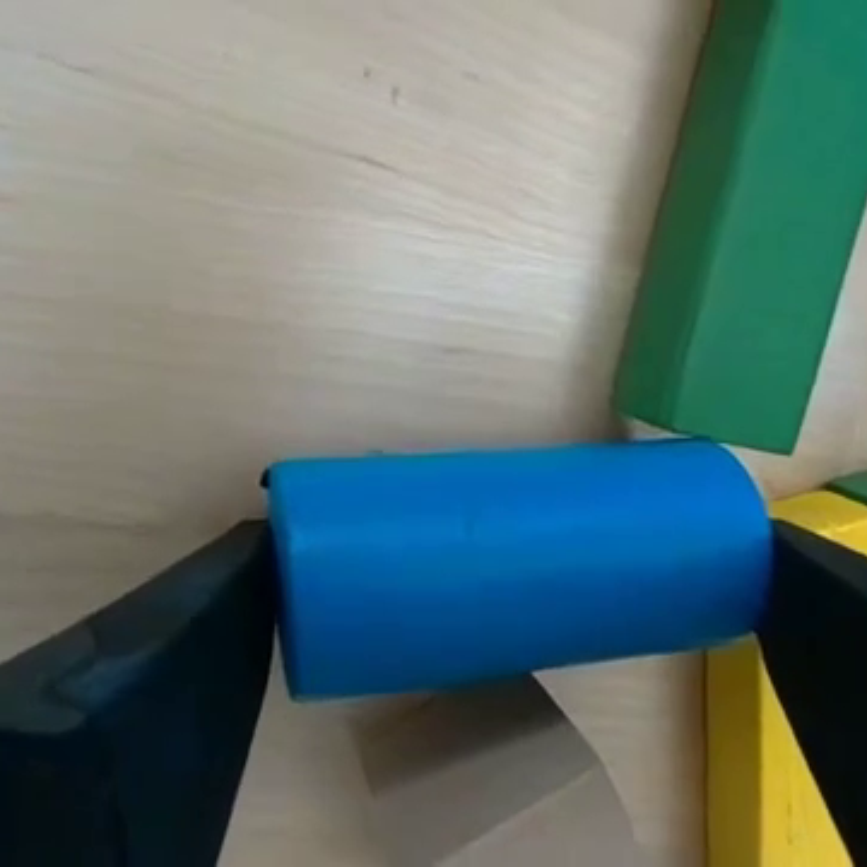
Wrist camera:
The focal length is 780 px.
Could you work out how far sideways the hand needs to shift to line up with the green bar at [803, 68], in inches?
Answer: Maybe 1.4 inches to the right.
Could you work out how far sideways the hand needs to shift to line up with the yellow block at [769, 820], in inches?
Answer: Maybe 1.7 inches to the right.
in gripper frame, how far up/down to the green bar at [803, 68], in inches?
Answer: Shift 2.5 inches up.
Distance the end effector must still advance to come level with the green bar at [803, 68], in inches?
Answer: That'd be 0.6 inches.
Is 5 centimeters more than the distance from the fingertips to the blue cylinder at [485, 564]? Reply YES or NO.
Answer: YES
